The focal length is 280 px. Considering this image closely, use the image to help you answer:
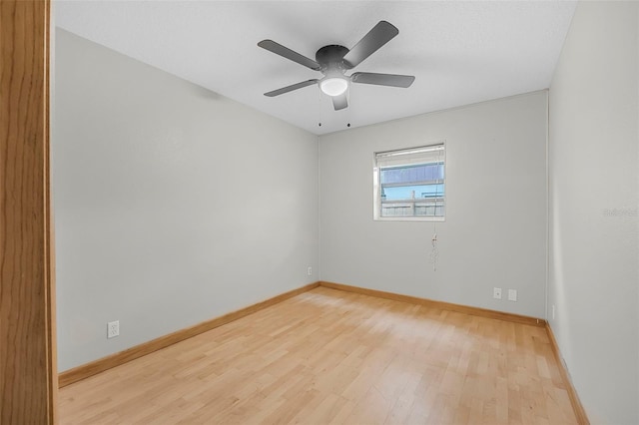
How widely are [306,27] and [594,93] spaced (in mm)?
1628

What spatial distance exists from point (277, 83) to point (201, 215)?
147 centimetres

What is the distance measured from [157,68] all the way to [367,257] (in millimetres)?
3152

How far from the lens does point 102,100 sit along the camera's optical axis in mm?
2025

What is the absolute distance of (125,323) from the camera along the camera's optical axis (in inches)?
84.0

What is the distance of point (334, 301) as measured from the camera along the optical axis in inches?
140

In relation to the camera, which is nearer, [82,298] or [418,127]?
[82,298]

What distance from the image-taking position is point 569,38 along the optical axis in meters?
1.80

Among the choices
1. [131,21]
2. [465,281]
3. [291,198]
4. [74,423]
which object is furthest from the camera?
[291,198]

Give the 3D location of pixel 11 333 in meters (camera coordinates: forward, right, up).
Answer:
(0.45, -0.50, -0.20)

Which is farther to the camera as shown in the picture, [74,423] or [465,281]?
[465,281]

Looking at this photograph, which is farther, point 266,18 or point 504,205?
point 504,205

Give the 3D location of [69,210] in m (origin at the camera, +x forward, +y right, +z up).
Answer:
(1.86, -1.68, 0.02)

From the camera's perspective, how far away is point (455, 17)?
5.65ft

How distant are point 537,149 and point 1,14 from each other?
3553 millimetres

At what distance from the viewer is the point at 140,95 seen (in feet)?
7.36

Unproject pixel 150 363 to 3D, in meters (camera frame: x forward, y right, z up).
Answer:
(2.10, -1.29, -1.15)

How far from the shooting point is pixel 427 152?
3.45m

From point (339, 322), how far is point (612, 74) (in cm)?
266

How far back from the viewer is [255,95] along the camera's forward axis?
2.89 m

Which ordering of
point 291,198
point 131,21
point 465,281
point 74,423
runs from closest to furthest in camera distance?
point 74,423, point 131,21, point 465,281, point 291,198

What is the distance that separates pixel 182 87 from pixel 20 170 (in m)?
2.44

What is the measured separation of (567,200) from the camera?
6.16 feet
